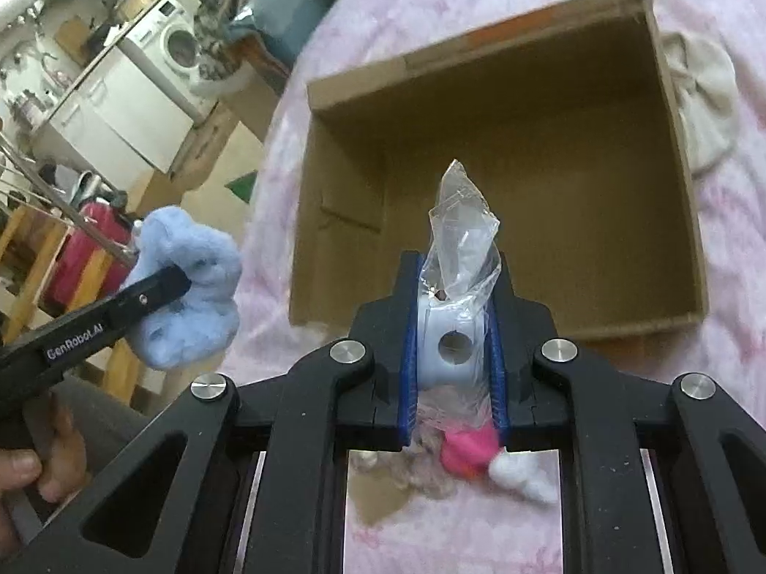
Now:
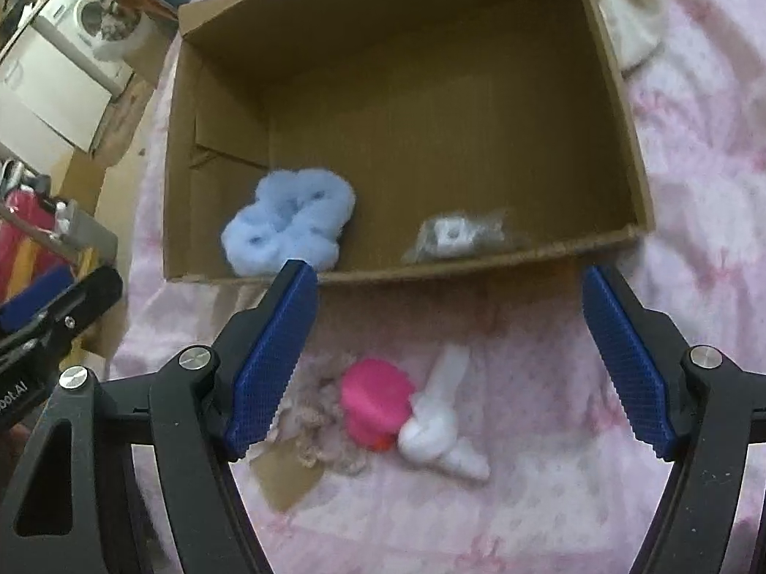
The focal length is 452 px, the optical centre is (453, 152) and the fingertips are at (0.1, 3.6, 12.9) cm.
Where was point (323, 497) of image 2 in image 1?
[410, 515]
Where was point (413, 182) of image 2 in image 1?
[511, 261]
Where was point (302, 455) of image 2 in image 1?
[396, 479]
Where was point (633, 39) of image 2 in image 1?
[708, 142]
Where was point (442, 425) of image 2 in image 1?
[526, 458]
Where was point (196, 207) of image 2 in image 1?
[319, 263]
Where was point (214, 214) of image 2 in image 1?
[333, 270]
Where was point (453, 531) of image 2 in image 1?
[523, 545]
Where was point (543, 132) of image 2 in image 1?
[630, 225]
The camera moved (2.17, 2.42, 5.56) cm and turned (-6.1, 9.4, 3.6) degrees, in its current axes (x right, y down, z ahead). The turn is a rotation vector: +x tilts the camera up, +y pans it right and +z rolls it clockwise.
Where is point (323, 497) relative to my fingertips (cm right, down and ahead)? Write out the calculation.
In image 1: (410, 515)
Lens distortion: too large to triangulate
Depth ≈ 20.1 cm
Right of the camera ≈ -7.7 cm
Down from the camera ≈ 20.4 cm
Offset = (right, down, depth) − fingertips = (-7.7, 20.4, 20.1) − (0.1, 3.6, 12.9) = (-7.8, 16.8, 7.2) cm
Between the fingers? no
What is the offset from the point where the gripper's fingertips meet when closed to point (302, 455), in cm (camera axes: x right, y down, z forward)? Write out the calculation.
In image 1: (396, 479)
Lens distortion: too large to triangulate
Depth ≈ 22.0 cm
Right of the camera ≈ -9.3 cm
Down from the camera ≈ 18.7 cm
Offset = (right, down, depth) − fingertips = (-9.3, 18.7, 22.0) − (0.1, 3.6, 12.9) = (-9.4, 15.1, 9.1) cm
Between the fingers? no
